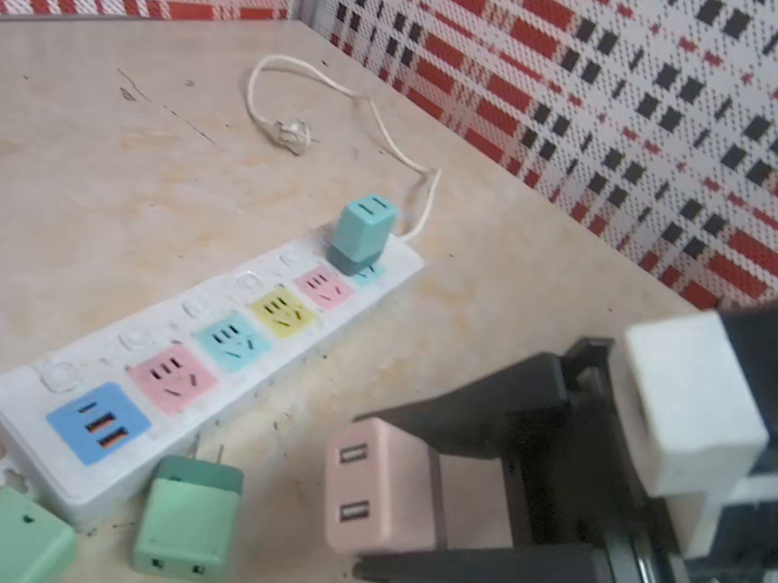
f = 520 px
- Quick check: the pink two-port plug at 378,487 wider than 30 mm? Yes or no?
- yes
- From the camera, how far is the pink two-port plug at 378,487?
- Looks like 170 mm.
